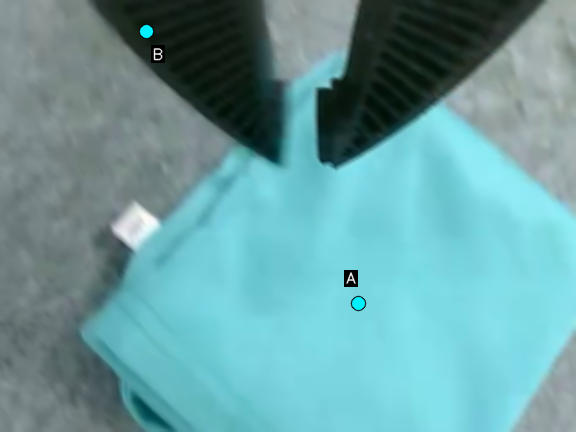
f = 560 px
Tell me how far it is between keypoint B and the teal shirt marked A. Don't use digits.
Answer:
Thirteen centimetres.
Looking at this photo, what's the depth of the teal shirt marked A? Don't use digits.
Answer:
Twenty centimetres.
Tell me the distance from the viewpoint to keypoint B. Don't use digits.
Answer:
Nine centimetres.
